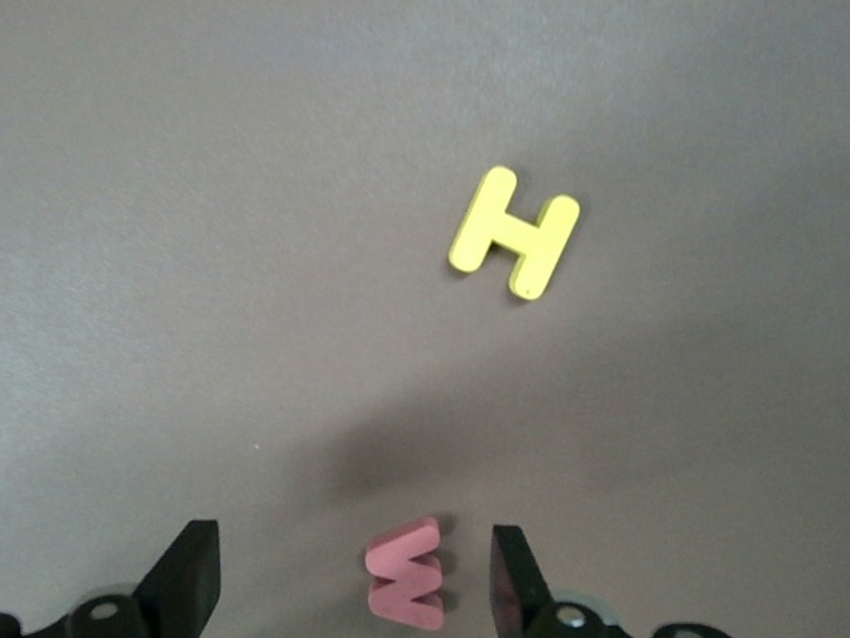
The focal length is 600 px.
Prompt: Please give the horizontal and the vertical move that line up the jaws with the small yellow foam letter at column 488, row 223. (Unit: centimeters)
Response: 3.8 centimetres to the right / 9.4 centimetres up

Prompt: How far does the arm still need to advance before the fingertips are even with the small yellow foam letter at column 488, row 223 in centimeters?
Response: 1.9 centimetres

